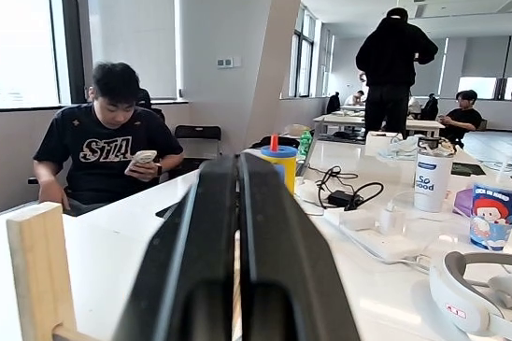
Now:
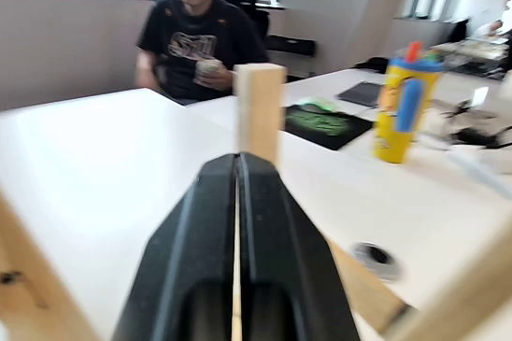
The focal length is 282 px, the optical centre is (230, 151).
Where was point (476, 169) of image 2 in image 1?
[340, 230]
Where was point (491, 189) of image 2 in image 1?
[356, 244]
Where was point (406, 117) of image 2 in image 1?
hidden
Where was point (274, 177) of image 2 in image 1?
on the gripper
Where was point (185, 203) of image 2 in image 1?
on the gripper
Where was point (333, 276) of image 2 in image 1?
on the gripper
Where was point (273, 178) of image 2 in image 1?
on the gripper
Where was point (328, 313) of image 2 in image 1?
on the gripper
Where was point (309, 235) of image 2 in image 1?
on the gripper
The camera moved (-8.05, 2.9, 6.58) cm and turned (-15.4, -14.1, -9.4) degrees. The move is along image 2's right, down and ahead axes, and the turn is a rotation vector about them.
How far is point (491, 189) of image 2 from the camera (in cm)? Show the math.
Same point in image 1: (356, 244)
Lens distortion: small
With the camera's turn undone = (356, 244) rotated by (15.4, 14.1, 9.4) degrees = (426, 199)
Shift in x = 426 - 491 = -65 px
Pixels from centre = 426 - 230 = 196 px
Depth = (focal length * move right - pixels from centre * move ahead) / shift = (282 * (-8.05) - 196 * 6.58) / (-65) = (-2270.1 - 1289.68) / (-65) = -3559.78 / (-65) = 54.8 cm
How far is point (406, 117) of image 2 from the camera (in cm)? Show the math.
Same point in image 1: hidden, so can't triangulate
Depth: about 53.8 cm
